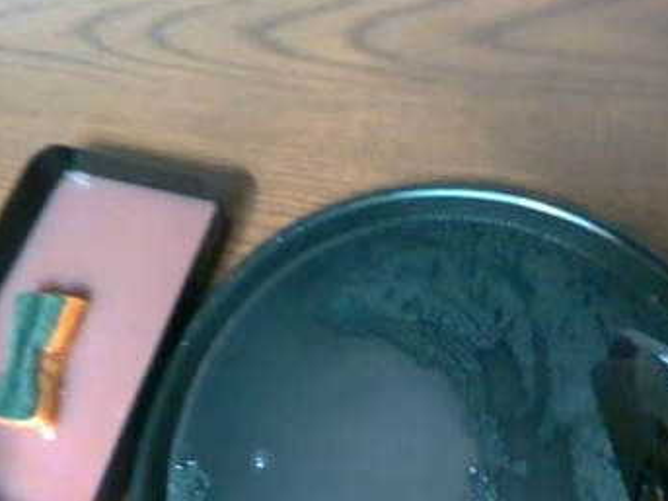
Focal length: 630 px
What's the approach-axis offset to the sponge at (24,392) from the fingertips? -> 0.250 m
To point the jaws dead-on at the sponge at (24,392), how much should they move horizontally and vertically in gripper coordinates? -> left 0.169 m and down 0.248 m
